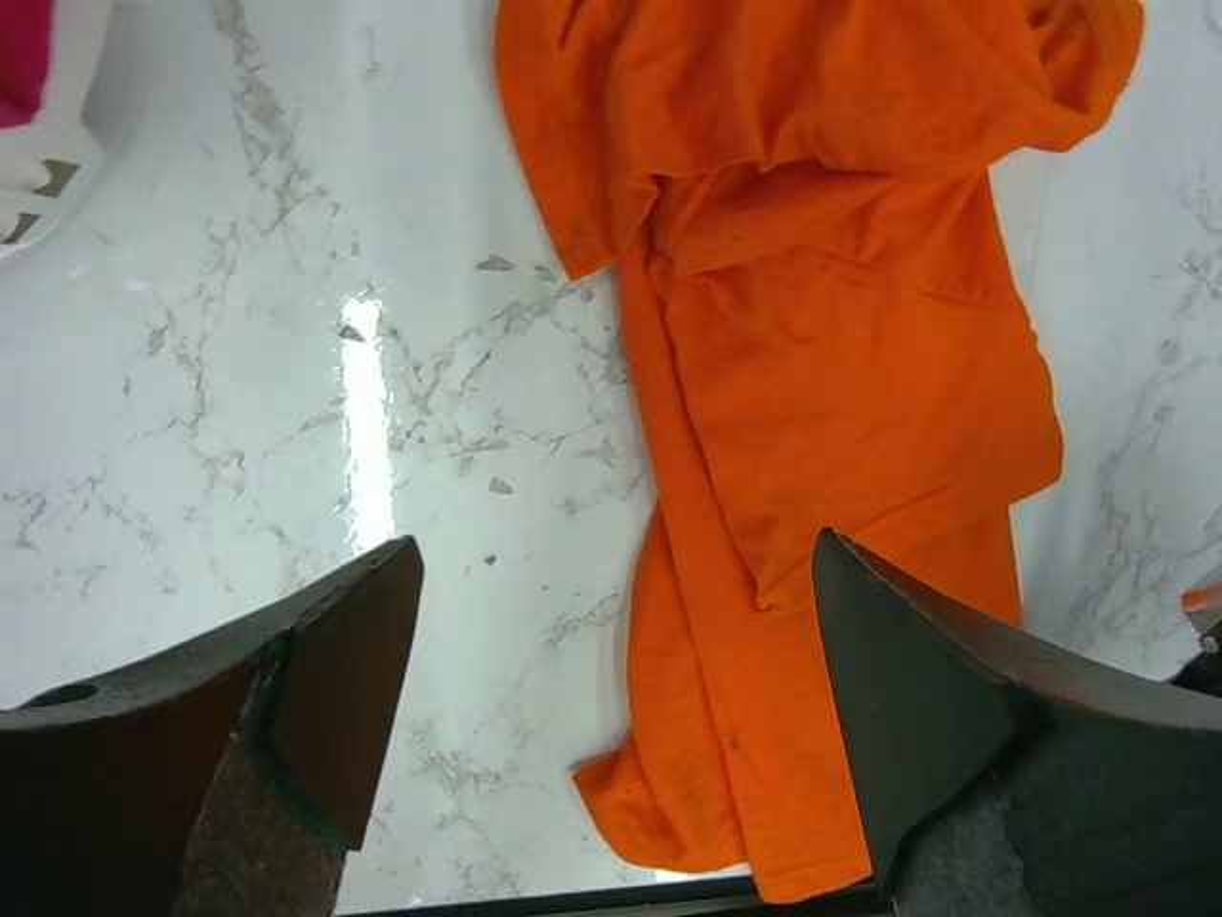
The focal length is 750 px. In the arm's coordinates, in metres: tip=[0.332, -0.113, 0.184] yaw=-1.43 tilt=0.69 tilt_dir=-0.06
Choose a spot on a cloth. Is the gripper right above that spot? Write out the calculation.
Cloth: pixel (774, 161)
Where the gripper would land: (552, 425)
Error right in the picture ≈ 0.080 m
Error up in the picture ≈ 0.101 m
Picture right, in the arm's axes = (cos(yaw), sin(yaw)) = (cos(-1.43), sin(-1.43)) = (0.140, -0.990)
Picture up, in the arm's axes = (-sin(yaw), cos(yaw)) = (0.990, 0.140)
Move = error right * picture right + error up * picture up = 0.080 * (0.140, -0.990) + 0.101 * (0.990, 0.140) = (0.111, -0.065) m
Goal = tip + move = (0.332, -0.113) + (0.111, -0.065) = (0.443, -0.178) m
Length of the move = sqrt(0.111^2 + (-0.065)^2) = 0.129 m
Lined up (within 0.02 m)? 0.129 >= 0.02, so no
